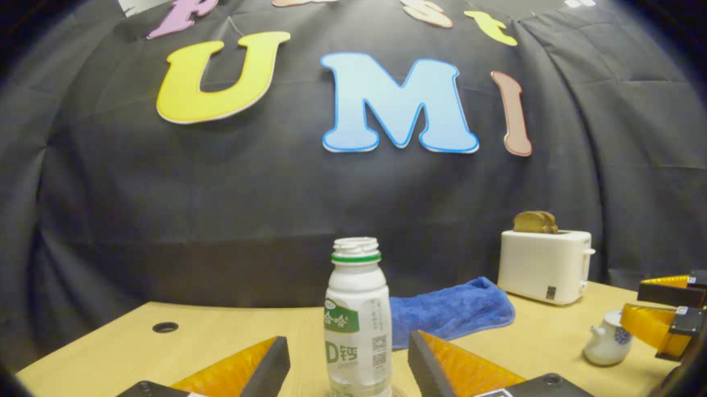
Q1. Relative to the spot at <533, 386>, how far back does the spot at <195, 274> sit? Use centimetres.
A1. 44.6cm.

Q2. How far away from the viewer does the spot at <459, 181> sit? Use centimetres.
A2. 59.0cm.

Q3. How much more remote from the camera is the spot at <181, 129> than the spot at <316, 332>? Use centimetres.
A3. 7.3cm.

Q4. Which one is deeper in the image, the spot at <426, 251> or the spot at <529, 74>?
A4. The spot at <529, 74>.

